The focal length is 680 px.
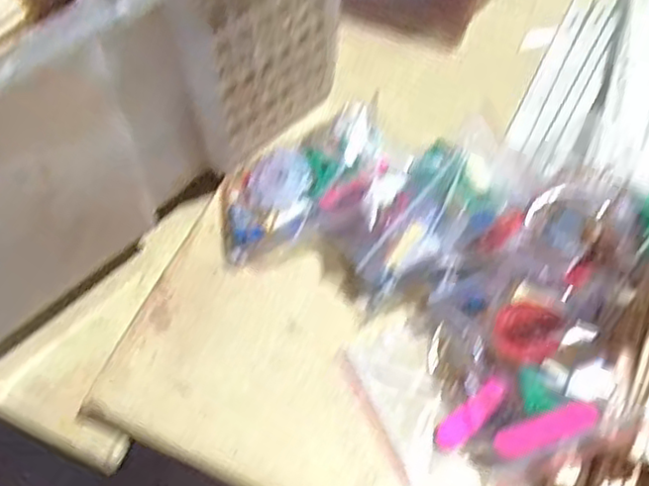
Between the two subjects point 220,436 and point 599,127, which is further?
point 599,127

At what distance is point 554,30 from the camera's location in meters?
0.486

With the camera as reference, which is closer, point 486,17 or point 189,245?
point 189,245

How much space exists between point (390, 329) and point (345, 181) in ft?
0.295

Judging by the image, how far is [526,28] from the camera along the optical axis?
0.489m

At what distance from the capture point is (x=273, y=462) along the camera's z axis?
1.149ft

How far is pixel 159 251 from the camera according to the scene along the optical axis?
0.420 meters

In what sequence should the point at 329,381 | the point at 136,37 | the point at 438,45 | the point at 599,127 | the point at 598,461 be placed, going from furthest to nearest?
the point at 438,45 > the point at 599,127 > the point at 329,381 > the point at 598,461 > the point at 136,37

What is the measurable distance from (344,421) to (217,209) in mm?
153

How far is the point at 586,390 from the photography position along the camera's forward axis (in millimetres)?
315

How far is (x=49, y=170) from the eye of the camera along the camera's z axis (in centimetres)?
30.9

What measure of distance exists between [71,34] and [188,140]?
120 millimetres

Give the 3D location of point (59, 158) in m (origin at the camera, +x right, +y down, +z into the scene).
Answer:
(-0.120, -0.038, 0.310)

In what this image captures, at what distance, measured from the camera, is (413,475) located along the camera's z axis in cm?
33.9

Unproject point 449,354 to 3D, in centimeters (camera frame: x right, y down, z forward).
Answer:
(6.7, 6.0, 36.4)

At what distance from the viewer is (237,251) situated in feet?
1.307

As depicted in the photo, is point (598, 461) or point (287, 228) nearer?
point (598, 461)

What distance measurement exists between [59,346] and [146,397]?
0.070 meters

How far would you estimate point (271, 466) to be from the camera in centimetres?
34.9

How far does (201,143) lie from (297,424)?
167mm

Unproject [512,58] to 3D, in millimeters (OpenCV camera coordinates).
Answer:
(133, -131, 482)

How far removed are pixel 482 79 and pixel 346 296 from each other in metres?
0.195

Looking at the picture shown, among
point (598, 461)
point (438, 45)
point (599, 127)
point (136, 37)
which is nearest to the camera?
point (136, 37)
